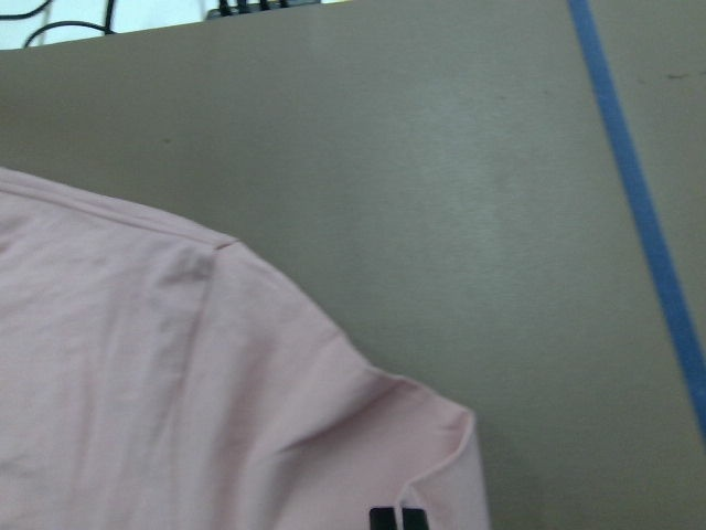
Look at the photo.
<question>Along the optical axis, what's the offset from pixel (686, 411) to pixel (2, 236) in cm? Roughly is fine. Tell me briefly.</question>
<answer>My estimate is 6 cm.</answer>
<question>Which lies at a shorter distance from the camera: pixel (630, 168) or pixel (648, 485)? Tell me briefly.</question>
<answer>Pixel (648, 485), it seems.</answer>
<question>Estimate the camera's range to pixel (619, 223). [cm] Roughly is fine. Tell me briefly.</question>
<answer>It's about 22 cm away.</answer>
<question>Pixel (68, 454) is how far from the camera in cm? Roughly is fine. Tell me briefly.</question>
<answer>I'd say 20 cm.</answer>
<question>Measure the straight-line distance from pixel (68, 454) to pixel (691, 262). [cm] Roughly is fine. Tell me briefly.</question>
<answer>I get 26 cm.</answer>
<question>Determine whether pixel (691, 262) is positioned at a distance of less than 14 cm from the camera. Reply YES or NO.</question>
<answer>NO</answer>
